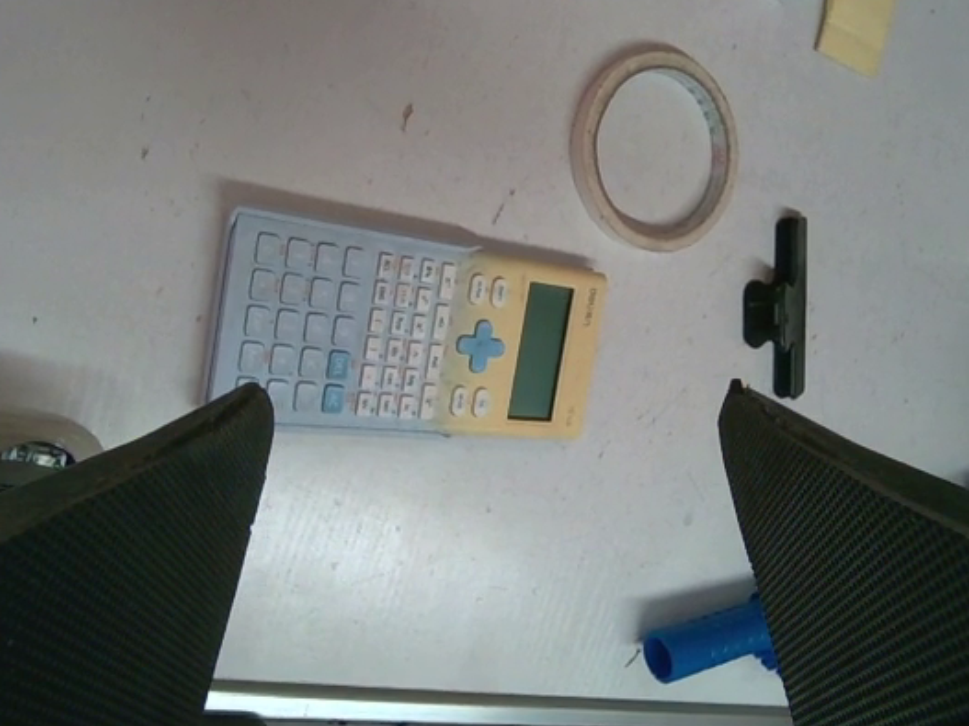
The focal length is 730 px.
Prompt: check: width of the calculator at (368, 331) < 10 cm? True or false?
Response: True.

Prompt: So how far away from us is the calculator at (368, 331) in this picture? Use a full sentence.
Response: The range from the camera to the calculator at (368, 331) is 10.8 in.

